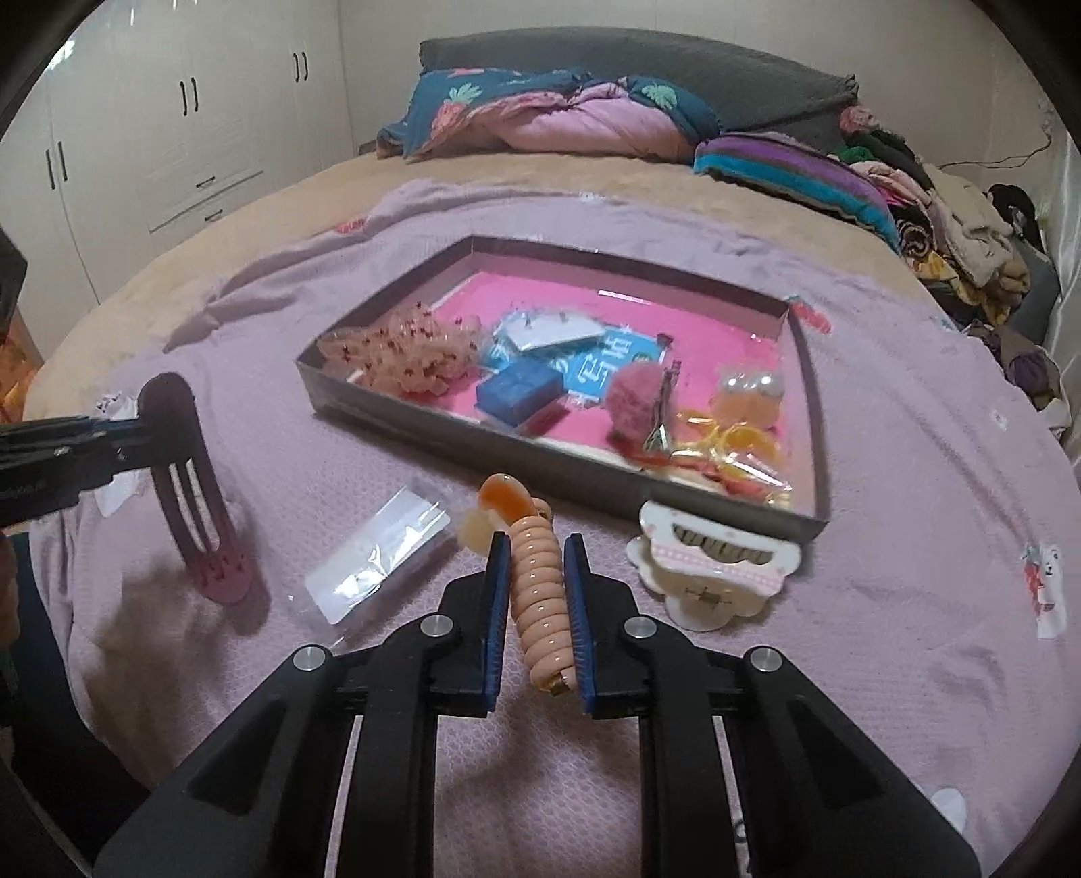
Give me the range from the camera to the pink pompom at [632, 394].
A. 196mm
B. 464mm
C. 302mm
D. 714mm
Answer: A.
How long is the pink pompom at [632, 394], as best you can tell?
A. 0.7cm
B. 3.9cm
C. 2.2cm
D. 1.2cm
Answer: B.
